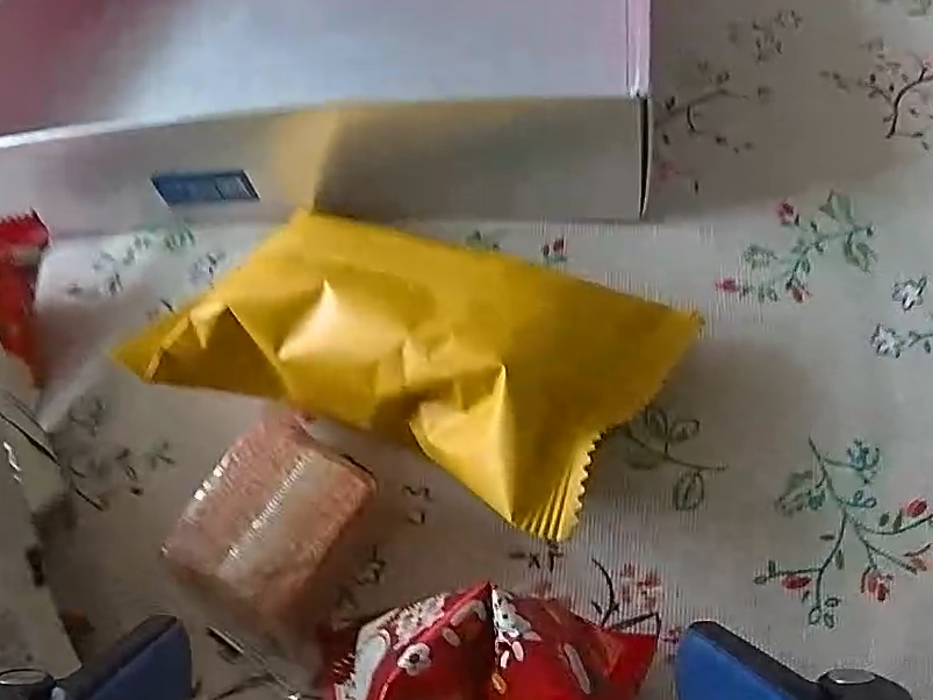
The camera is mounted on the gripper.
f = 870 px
The vertical direction in the picture that takes the yellow bag at <428, 348> to the crumpled red packet is down.
Moving the brown wafer block at <266, 521> over to the crumpled red packet requires a horizontal shift in the frame to the right.
toward the crumpled red packet, the camera-relative depth direction for the empty box at <322, 175>: closer
In the image, the brown wafer block at <266, 521> is, relative to the yellow bag at <428, 348>, on the left.
